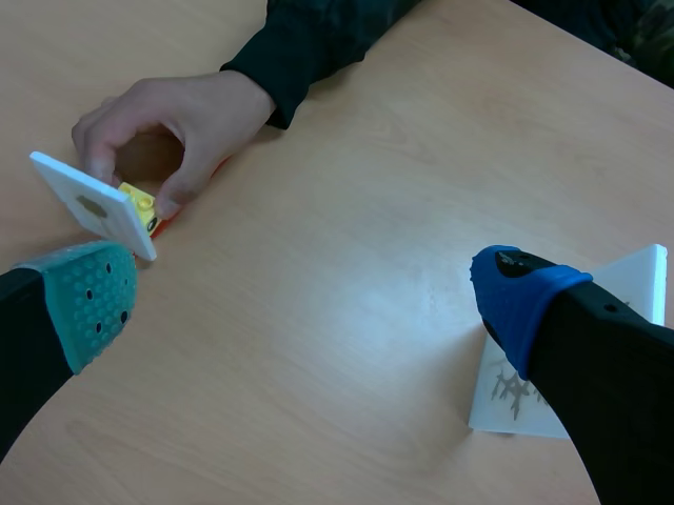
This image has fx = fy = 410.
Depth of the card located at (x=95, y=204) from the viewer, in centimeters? 24.7
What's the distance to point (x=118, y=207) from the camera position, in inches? 9.2
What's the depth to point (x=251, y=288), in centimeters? 31.4
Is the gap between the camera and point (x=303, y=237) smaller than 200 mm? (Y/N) N
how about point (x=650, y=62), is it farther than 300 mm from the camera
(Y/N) Y
